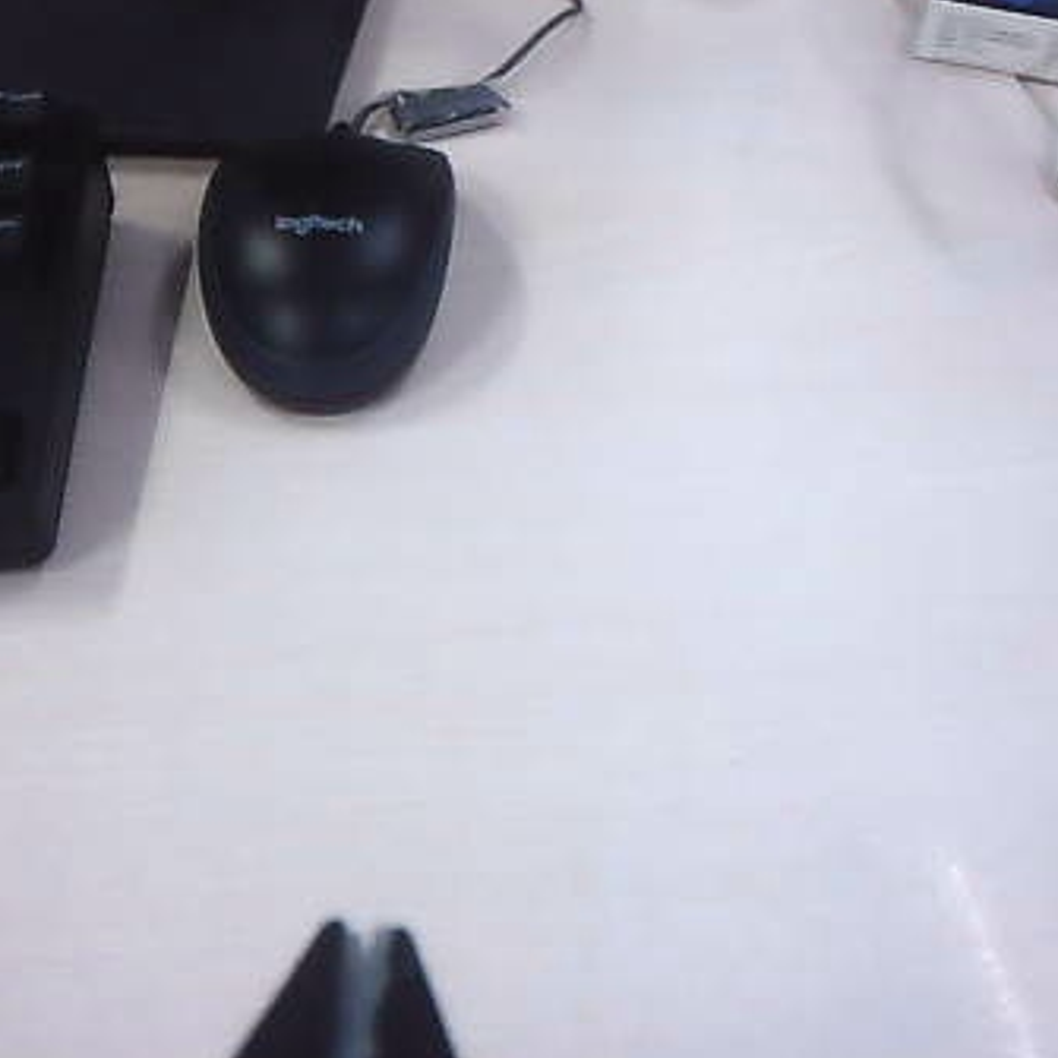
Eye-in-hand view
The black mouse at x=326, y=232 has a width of 6 centimetres.
